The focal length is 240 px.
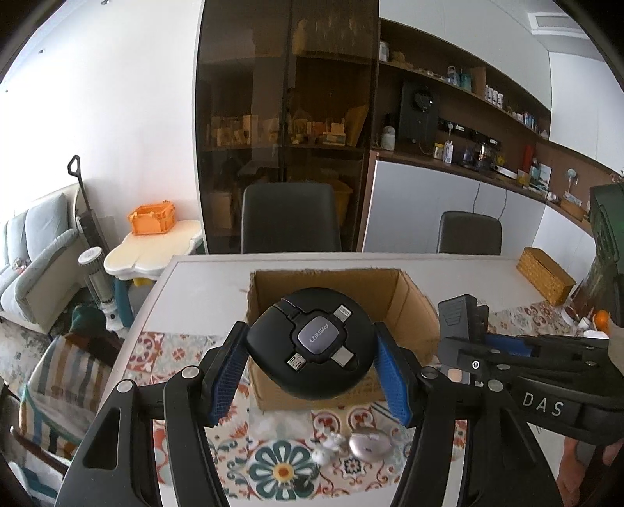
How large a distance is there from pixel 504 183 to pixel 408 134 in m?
0.684

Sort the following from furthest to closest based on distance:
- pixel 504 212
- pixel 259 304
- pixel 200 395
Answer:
pixel 504 212, pixel 259 304, pixel 200 395

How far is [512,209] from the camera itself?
3.711 feet

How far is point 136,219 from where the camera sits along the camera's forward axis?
120.8 cm

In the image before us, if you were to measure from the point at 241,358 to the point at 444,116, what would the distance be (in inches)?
69.75

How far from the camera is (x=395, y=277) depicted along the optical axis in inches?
14.43

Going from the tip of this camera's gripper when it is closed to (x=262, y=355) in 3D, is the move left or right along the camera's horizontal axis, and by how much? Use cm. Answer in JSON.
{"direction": "left", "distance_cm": 2.0}

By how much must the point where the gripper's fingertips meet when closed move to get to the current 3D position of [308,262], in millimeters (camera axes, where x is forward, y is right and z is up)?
(518, -3, 42)

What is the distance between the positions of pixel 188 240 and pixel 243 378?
111.3 centimetres

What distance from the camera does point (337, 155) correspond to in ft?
3.877

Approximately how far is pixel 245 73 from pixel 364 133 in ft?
2.143

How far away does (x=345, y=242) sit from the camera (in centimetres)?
141.1

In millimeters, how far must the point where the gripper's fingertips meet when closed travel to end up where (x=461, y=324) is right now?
102

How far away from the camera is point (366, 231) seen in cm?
116.9

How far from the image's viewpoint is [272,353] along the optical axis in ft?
0.317

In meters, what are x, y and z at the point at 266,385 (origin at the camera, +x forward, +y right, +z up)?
(0.255, -0.051, -0.142)

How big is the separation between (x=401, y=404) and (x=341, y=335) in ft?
0.132

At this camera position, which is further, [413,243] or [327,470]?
[413,243]

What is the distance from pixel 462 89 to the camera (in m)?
0.927

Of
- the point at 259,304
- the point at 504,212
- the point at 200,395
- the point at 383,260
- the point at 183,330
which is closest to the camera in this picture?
the point at 200,395

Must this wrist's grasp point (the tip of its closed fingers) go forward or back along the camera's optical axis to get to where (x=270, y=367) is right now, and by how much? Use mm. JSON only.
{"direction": "back", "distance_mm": 36}

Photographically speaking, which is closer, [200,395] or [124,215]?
[200,395]

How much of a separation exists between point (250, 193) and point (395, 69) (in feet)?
3.467

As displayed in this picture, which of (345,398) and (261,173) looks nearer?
(345,398)

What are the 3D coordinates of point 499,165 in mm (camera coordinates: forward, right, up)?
(1286, 1454, 766)

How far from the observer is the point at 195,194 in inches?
55.30

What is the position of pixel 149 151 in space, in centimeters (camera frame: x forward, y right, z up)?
(119.3, -106.2, 75.5)
